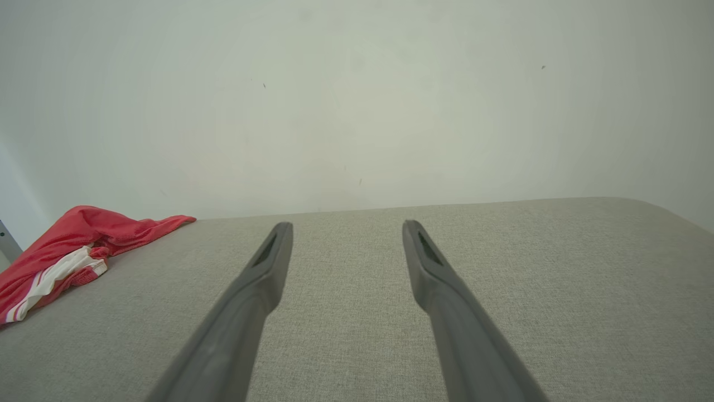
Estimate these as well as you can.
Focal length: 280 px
Looking at the spot at pixel 613,75 and the spot at pixel 106,153, the one further back is the spot at pixel 106,153.
As the crow flies, the spot at pixel 337,243 to the spot at pixel 357,132 is 33.8 centimetres.
The spot at pixel 90,315 lies at roughly 32.2 centimetres from the camera.
